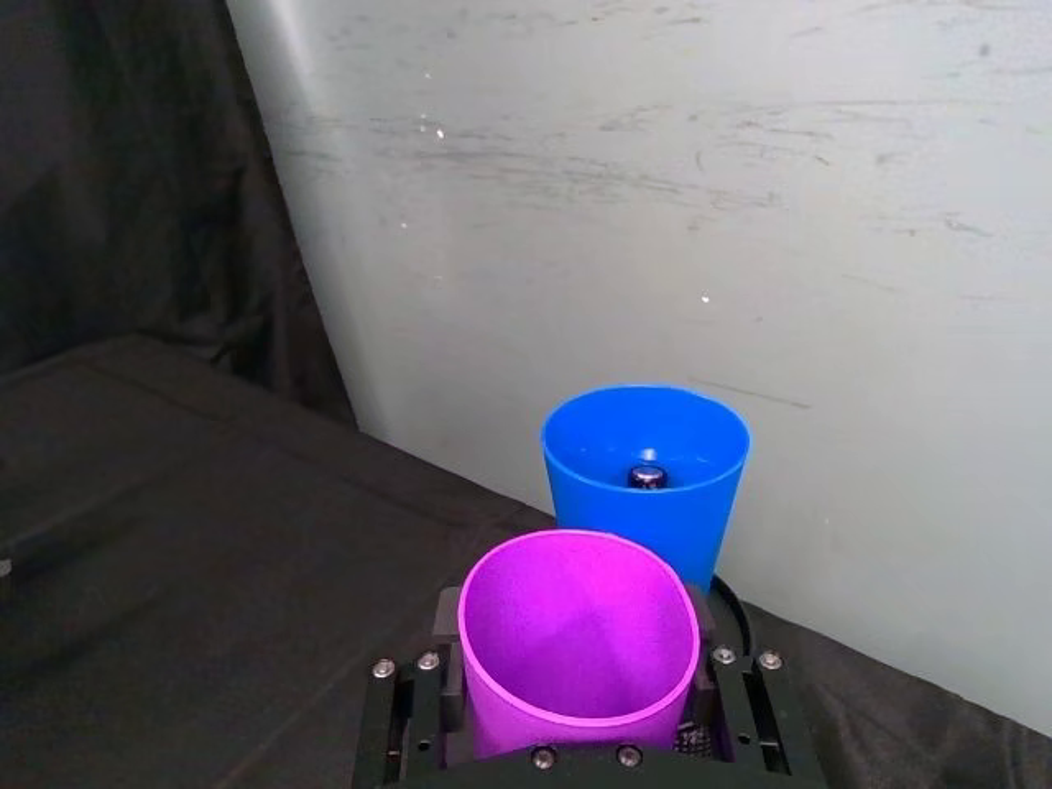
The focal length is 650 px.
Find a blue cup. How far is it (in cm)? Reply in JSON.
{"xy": [612, 431], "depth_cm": 22.8}
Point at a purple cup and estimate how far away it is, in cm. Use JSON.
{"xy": [579, 625], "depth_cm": 16.2}
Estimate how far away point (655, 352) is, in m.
0.68
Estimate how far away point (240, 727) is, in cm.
31.9
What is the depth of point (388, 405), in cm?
105.1
